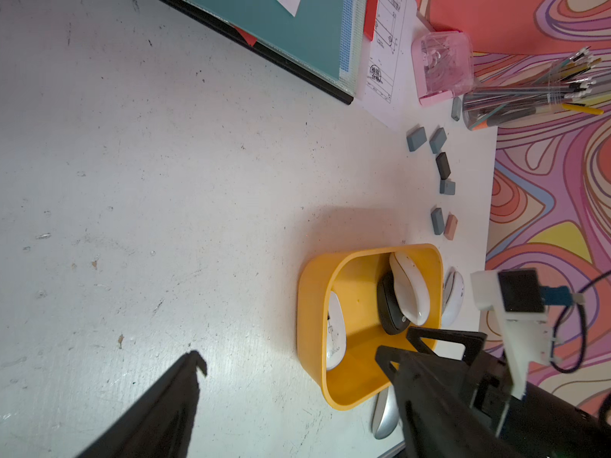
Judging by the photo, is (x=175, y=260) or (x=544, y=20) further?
(x=544, y=20)

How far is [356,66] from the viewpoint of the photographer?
1.030ft

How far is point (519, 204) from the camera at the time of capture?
2.318 ft

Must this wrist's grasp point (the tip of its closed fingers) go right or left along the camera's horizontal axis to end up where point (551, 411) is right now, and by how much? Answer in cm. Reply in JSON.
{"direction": "right", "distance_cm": 19.4}

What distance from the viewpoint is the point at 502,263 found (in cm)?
72.6

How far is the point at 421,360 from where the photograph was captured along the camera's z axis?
250 millimetres

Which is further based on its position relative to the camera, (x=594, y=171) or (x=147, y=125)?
(x=594, y=171)

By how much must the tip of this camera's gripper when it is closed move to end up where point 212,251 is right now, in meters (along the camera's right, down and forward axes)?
(-0.087, -0.029, 0.150)

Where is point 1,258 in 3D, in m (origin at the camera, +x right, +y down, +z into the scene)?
(-0.200, 0.018, 0.160)

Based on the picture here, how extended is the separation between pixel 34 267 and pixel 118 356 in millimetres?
87

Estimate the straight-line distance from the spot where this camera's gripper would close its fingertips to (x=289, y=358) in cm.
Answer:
23.8

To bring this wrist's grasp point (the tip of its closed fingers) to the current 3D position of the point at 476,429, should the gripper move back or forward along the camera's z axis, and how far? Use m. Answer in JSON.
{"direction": "back", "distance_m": 0.032}

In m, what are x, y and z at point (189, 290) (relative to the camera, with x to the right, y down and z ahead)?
(-0.108, 0.053, 0.235)

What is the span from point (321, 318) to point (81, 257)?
20.9 cm

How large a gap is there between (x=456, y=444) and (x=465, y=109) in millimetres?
653

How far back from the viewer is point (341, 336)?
32.0cm

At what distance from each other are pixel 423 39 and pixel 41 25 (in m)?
0.483

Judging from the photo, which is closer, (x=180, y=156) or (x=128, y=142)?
(x=128, y=142)

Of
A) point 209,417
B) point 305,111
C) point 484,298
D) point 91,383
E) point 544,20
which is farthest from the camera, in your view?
point 544,20

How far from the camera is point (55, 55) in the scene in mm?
169

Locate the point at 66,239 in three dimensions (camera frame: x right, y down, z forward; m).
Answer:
(-0.174, 0.007, 0.179)

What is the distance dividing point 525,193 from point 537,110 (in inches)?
11.22

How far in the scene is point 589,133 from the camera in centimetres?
61.9

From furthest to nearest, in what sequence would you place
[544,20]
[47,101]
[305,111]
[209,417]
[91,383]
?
[544,20] → [305,111] → [209,417] → [91,383] → [47,101]

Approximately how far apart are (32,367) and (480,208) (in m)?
0.808

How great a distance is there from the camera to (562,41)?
50.2 cm

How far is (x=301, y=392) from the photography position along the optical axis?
32.8cm
